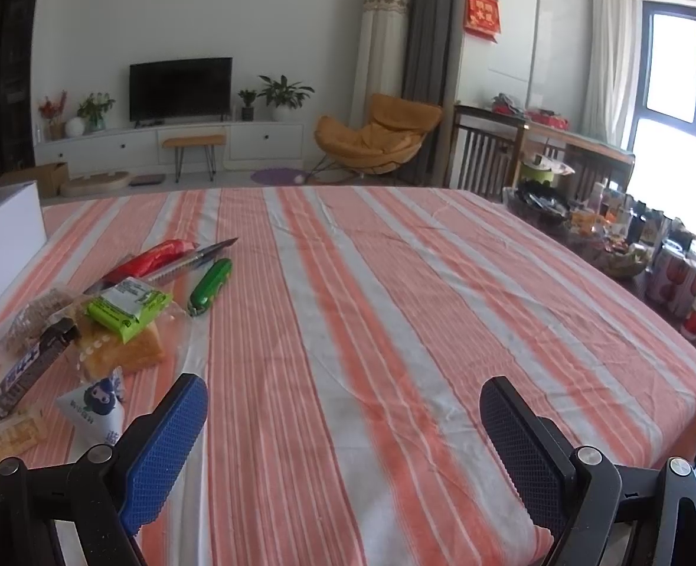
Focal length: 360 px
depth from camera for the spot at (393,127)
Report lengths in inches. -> Somewhere near 93.1 in.
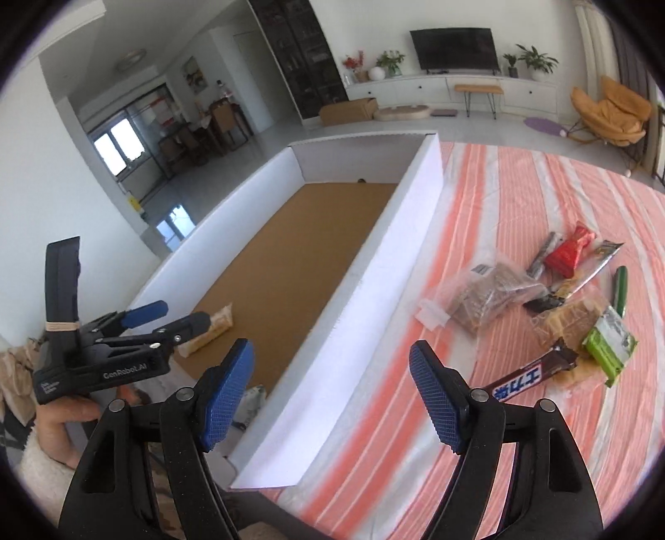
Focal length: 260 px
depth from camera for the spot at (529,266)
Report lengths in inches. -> Somewhere near 8.6 in.
